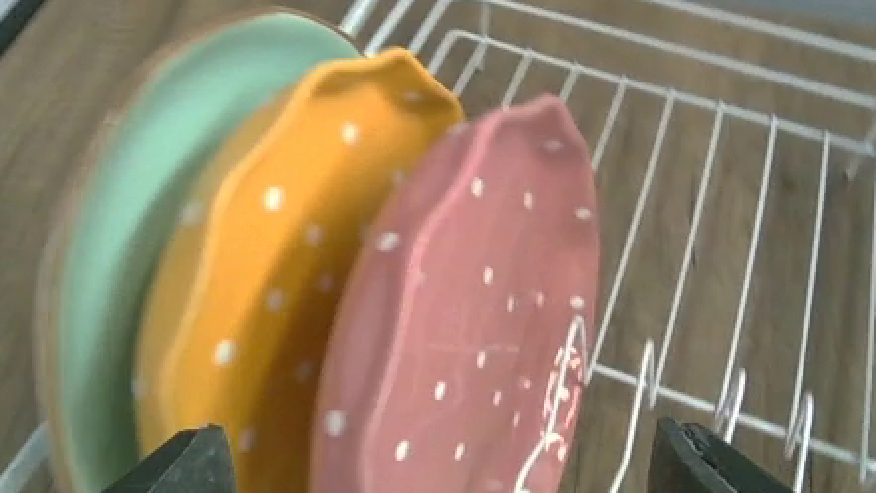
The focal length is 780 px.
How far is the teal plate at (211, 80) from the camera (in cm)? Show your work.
Actual span ~ 14.3 cm
Edges: (48, 424), (273, 10)
Apparent span = sqrt((273 - 48)**2 + (424 - 10)**2) = 471 px
Distance = focal length * actual span / apparent span = 780 * 14.3 / 471 = 23.7 cm
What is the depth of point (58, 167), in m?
0.456
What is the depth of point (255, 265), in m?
0.233
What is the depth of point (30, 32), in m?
0.529
